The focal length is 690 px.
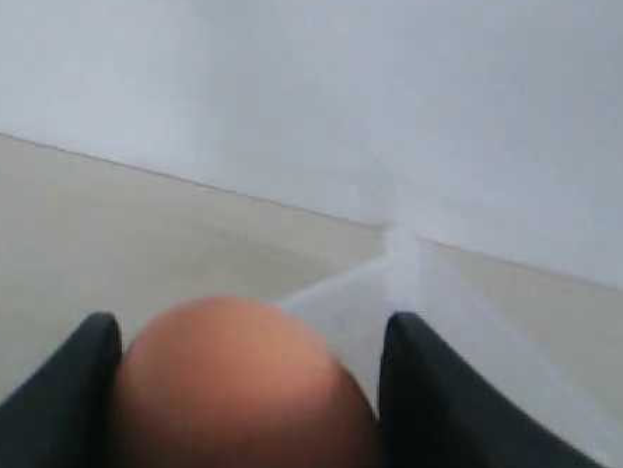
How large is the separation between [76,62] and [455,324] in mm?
378

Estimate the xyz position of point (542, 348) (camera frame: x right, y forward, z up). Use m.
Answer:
(0.158, 0.501, -0.077)

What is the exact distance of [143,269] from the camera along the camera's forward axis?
0.554 m

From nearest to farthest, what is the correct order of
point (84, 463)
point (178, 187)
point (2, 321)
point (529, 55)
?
point (84, 463)
point (529, 55)
point (2, 321)
point (178, 187)

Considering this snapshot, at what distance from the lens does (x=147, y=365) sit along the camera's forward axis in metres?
0.102

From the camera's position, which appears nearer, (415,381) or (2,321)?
(415,381)

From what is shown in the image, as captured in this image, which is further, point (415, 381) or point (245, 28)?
point (245, 28)

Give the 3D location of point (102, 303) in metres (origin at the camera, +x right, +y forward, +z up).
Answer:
(-0.160, 0.527, -0.053)

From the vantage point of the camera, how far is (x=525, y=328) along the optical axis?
51.4 centimetres

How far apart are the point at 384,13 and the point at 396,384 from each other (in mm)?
382

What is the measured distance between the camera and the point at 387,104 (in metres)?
0.502

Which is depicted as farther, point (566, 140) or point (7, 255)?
point (7, 255)

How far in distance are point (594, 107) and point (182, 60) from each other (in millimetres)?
300

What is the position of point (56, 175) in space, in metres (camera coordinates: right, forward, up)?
(-0.245, 0.646, 0.055)

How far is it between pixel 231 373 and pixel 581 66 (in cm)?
40.0

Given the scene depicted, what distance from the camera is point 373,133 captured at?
0.524 meters

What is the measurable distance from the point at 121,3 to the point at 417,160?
260mm

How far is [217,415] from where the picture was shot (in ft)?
0.313

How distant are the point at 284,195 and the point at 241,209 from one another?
4.2 cm

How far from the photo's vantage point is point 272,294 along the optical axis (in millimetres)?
536

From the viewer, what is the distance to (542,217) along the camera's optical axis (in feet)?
1.721

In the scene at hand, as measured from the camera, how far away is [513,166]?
502mm

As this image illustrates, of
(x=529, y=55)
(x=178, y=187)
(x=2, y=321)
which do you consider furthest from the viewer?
(x=178, y=187)
